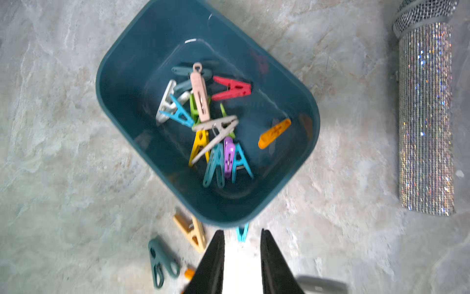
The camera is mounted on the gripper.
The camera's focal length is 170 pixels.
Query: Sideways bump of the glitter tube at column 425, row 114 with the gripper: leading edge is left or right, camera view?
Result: Right
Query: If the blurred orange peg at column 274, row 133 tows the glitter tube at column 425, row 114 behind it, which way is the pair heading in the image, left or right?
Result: Left
